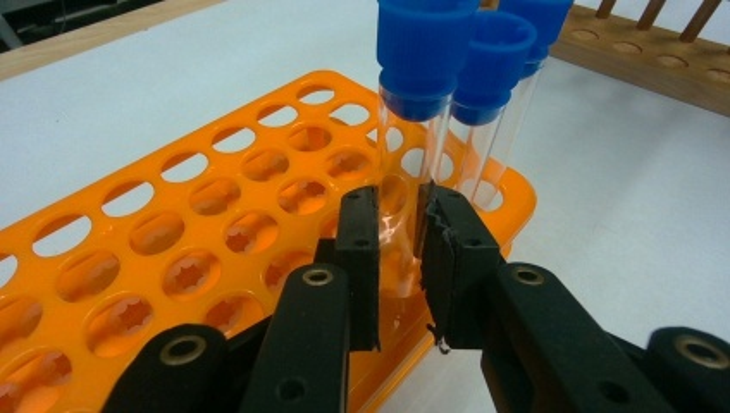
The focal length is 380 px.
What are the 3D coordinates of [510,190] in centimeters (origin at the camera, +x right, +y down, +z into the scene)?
(5.3, -0.6, 13.7)

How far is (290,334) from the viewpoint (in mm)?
57

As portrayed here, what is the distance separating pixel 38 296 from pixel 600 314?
0.666ft

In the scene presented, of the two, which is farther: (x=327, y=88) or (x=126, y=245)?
(x=327, y=88)

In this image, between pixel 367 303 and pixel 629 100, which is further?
pixel 629 100

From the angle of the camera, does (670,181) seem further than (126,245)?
Yes

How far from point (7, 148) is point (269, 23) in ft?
0.69

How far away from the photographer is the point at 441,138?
6.6 centimetres

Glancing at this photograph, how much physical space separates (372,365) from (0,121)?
297mm

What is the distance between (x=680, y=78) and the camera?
247 millimetres

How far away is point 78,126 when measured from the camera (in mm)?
237

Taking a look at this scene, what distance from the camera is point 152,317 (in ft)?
0.35

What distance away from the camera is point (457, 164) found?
0.09m

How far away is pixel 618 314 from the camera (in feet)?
0.52

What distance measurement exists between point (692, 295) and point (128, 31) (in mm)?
471

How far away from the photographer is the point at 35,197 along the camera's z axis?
19.9 centimetres

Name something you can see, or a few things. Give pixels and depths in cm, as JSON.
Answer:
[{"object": "rack", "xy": [173, 240], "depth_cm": 12.8}]

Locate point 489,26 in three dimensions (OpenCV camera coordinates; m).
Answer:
(0.025, -0.036, 0.075)
